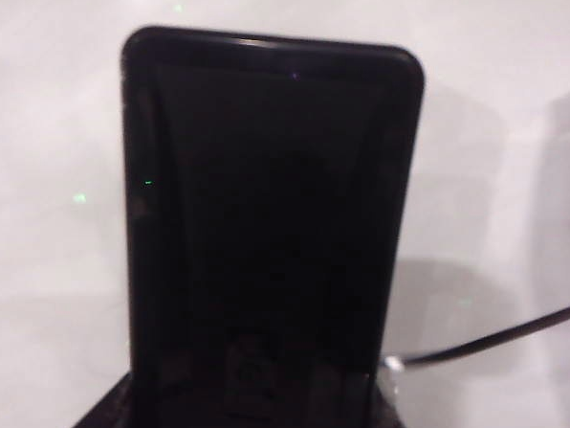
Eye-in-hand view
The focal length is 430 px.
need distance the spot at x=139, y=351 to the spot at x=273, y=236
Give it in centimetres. about 3.9 cm
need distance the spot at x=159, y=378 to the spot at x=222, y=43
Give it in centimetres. about 7.1 cm
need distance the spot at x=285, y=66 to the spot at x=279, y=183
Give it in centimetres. about 2.2 cm
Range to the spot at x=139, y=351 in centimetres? about 9.4 cm
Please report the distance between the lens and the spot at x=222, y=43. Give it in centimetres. about 8.1 cm
